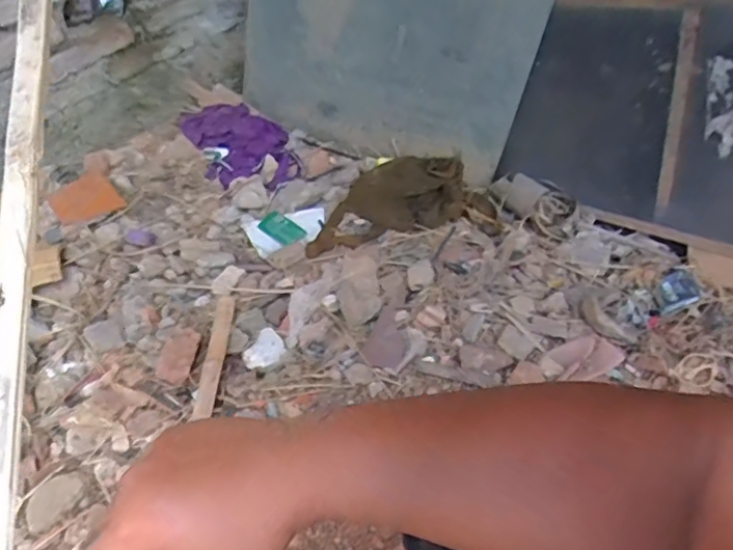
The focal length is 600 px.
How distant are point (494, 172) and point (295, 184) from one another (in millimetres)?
407

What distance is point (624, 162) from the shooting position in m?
1.027

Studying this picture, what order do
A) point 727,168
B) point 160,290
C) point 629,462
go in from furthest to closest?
point 160,290 > point 727,168 > point 629,462

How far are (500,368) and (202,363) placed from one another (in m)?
0.478

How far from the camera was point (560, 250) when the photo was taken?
1080mm

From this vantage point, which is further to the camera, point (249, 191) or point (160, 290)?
point (249, 191)

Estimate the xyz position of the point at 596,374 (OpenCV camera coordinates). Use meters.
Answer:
(0.340, 0.147, 0.893)

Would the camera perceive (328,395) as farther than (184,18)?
No

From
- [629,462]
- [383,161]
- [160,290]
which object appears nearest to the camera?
[629,462]

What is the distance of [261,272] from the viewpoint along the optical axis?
1141mm

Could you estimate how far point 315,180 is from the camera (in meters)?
1.296

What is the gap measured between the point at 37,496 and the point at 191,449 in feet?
2.105

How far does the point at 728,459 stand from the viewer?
0.953 feet

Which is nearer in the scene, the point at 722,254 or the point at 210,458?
the point at 210,458

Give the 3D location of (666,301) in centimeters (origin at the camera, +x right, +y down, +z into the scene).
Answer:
(48.3, 4.3, 97.5)

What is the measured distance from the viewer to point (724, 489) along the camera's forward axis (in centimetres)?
28.8

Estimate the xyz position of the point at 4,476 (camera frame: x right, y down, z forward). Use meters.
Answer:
(-0.177, 0.099, 0.295)

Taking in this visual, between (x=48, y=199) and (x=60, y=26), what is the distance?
35.8 cm

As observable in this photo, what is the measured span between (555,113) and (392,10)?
15.31 inches

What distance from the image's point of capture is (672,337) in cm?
92.2

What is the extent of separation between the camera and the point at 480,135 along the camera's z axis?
117.5cm

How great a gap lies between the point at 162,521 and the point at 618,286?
88.7cm

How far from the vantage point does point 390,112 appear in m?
1.223
